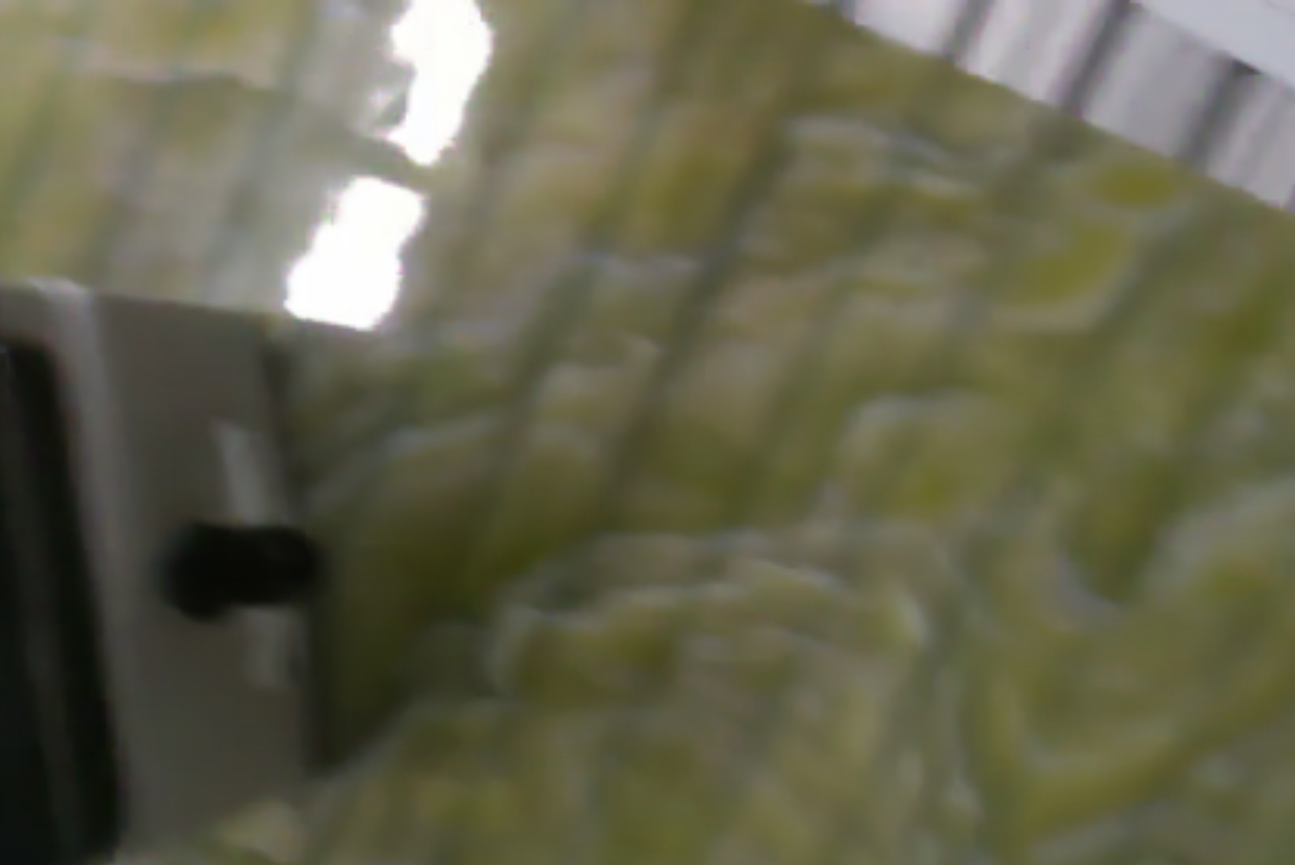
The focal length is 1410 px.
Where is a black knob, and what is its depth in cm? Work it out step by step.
Location: (241, 566)
Opposite edges: (243, 529), (243, 607)
Size in the image = 607 - 529 = 78 px
Physical size ≈ 2.3 cm
Depth = focal length * physical size / size in the image = 1410 * 2.3 / 78 = 41.6 cm
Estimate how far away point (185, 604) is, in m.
0.397
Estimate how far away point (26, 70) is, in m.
0.461
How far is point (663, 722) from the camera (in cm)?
45.7
